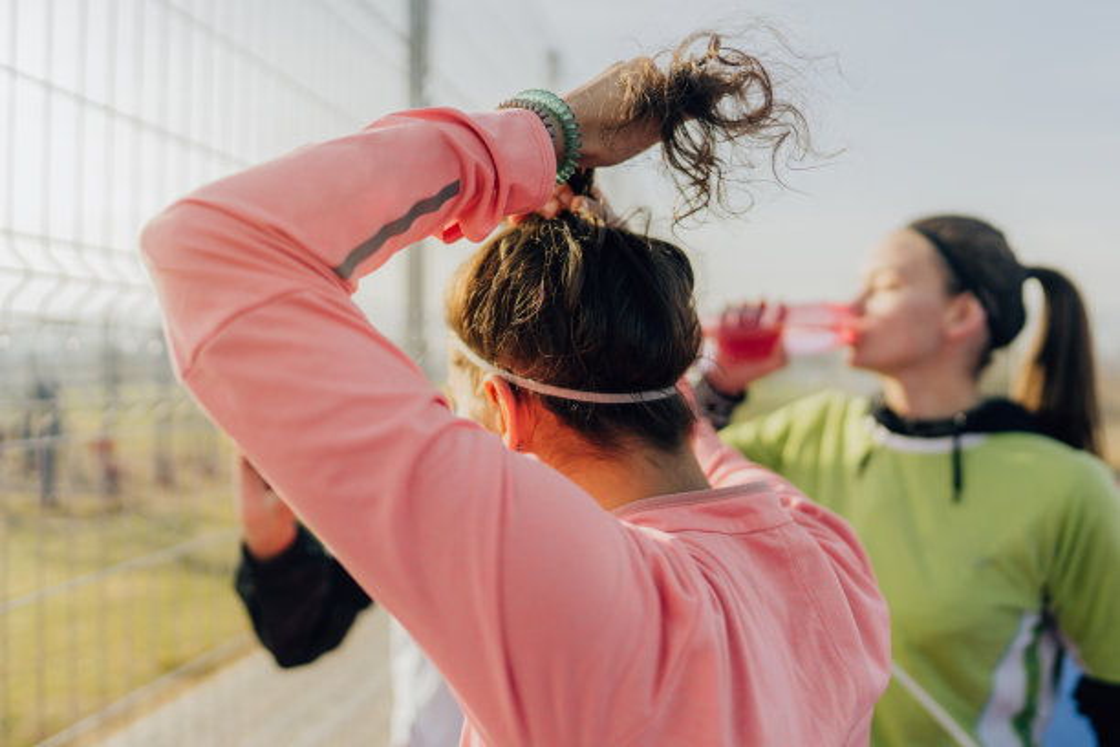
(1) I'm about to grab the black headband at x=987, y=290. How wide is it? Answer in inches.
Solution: Around 2.6 in.
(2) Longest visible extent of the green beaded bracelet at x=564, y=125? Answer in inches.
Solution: Around 2.3 in.
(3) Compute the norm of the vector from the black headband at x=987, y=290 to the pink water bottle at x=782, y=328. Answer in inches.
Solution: Around 10.2 in.
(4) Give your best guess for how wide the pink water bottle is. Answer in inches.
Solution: Around 2.6 in.
